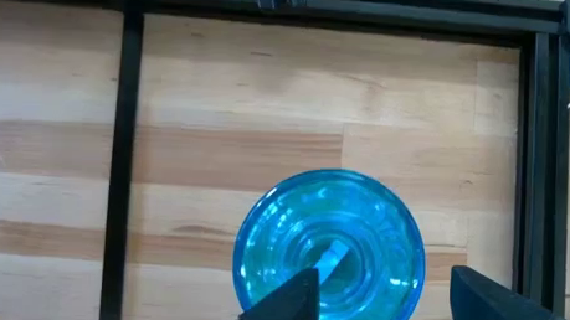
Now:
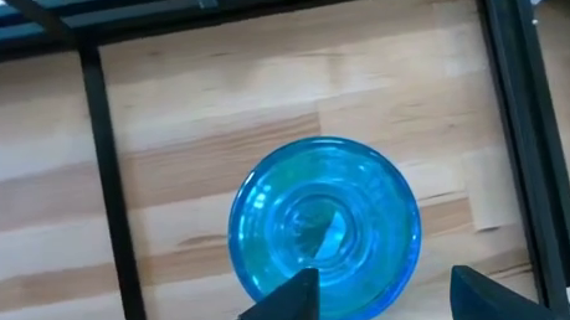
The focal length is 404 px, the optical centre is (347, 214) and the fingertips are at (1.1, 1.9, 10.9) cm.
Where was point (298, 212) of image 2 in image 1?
[311, 240]
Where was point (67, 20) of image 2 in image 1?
out of view
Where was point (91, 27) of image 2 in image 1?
out of view
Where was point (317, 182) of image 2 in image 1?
[333, 214]
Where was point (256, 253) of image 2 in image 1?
[261, 265]
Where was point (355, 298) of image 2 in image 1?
out of view
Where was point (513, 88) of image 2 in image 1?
[535, 161]
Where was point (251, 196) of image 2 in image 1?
[268, 210]
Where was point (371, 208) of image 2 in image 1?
[380, 249]
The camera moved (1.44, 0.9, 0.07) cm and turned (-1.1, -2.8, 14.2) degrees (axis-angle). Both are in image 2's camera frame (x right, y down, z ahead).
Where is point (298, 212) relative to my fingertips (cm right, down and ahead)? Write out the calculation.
Match in image 1: (311, 240)
Lens distortion: small
Without the rotation = (311, 240) rotated by (1.1, 2.8, -14.2) degrees = (337, 238)
Parallax in x = 337 - 298 = 39 px
Pixels from centre = 337 - 347 = -10 px
Depth = (focal length × move right - pixels from centre × move ahead) / parallax = (404 × 1.44 - (-10) × 0.07) / 39 = (581.76 - (-0.7)) / 39 = 582.46 / 39 = 14.9 cm
Right of the camera = (x - centre x) × depth / focal length = (298 - 347) × 14.9 / 404 = -1.8 cm
Down from the camera = (y - centre y) × depth / focal length = (212 - 214) × 14.9 / 404 = -0.1 cm
From the fingertips = (right, down, depth) - fingertips = (-1.8, -0.1, 14.9) - (1.1, 1.9, 10.9) = (-2.9, -2.0, 4.0) cm
Between the fingers? no
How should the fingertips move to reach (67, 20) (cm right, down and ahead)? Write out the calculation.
Match in image 1: out of view, so can't triangulate
Depth by eye ≈ 21.4 cm
Right of the camera ≈ -15.1 cm
Down from the camera ≈ -10.4 cm
From the fingertips = (right, down, depth) - fingertips = (-15.1, -10.4, 21.4) - (1.1, 1.9, 10.9) = (-16.2, -12.3, 10.5) cm
Between the fingers? no
